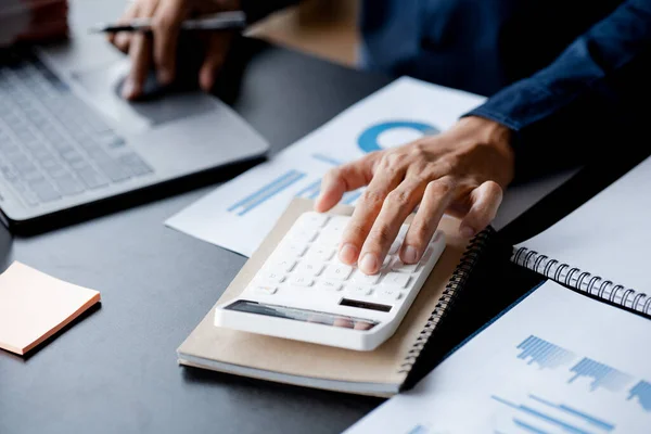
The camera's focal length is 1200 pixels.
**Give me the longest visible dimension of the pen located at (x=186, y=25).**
roughly 14.0 cm

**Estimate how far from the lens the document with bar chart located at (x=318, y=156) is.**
roughly 90.6 cm

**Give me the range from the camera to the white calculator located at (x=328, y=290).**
roughly 69.9 cm

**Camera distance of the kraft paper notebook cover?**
roughly 66.6 cm

